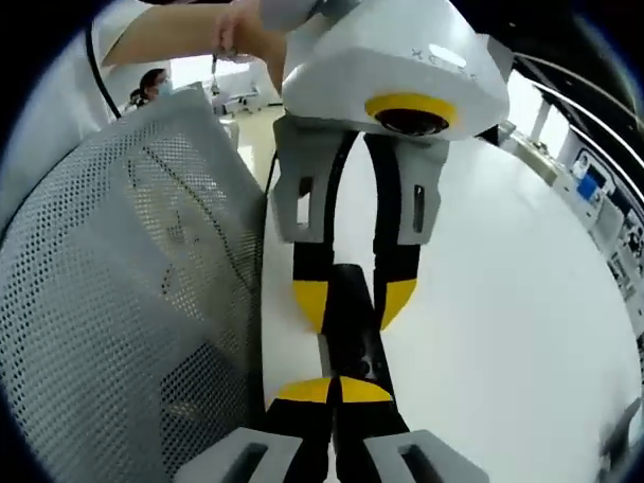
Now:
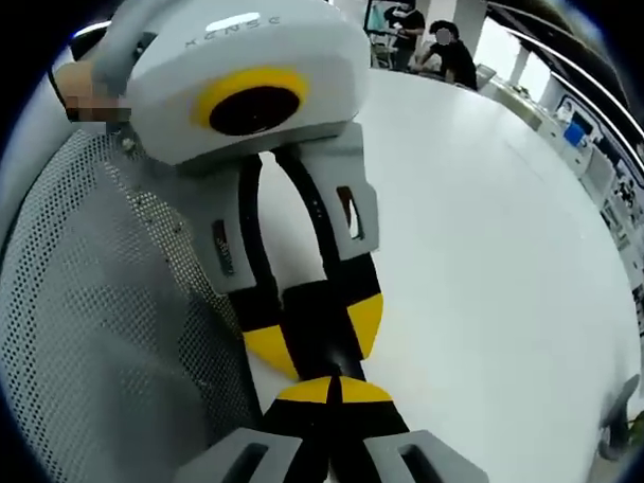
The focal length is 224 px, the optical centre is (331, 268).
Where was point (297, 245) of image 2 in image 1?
hidden
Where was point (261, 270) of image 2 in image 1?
moved
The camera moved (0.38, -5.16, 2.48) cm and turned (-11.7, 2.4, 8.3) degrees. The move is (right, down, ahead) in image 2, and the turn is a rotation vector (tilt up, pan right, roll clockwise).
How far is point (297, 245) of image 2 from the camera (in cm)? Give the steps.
Match in image 1: hidden, so can't triangulate
Estimated depth: about 18.4 cm
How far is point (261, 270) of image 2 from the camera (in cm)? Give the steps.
Match in image 1: it moved, so can't triangulate
Estimated depth: about 10.5 cm
